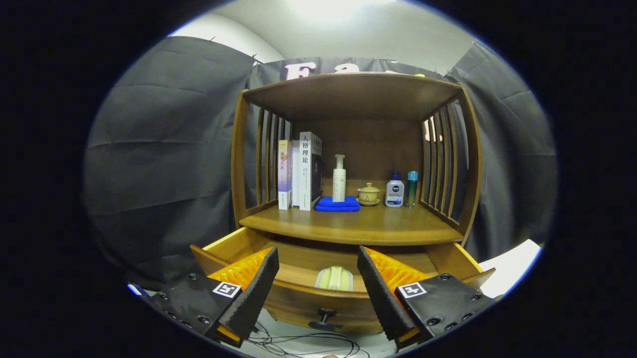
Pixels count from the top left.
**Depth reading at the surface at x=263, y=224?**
approximately 0.359 m

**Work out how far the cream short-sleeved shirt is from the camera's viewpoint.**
I can't spot any cream short-sleeved shirt.

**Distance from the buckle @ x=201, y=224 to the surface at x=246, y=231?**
I can't answer that: there isn't a buckle in the photo.

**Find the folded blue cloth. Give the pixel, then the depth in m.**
x=344, y=206, 0.485 m

